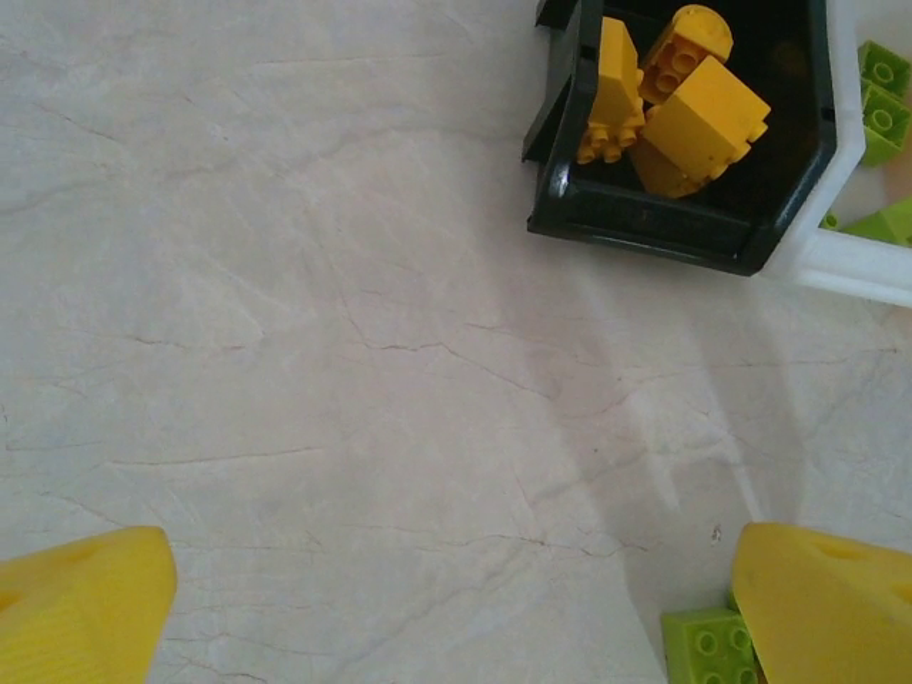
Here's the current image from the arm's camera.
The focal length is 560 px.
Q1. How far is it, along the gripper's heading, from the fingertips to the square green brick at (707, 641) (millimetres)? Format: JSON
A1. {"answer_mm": 90}

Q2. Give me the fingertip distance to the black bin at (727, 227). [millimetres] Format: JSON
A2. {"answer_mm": 235}

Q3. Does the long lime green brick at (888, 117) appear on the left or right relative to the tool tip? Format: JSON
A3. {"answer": "right"}

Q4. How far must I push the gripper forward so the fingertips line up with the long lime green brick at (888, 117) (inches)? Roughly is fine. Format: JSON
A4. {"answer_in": 11}

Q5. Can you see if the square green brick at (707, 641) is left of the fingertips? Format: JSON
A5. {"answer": false}

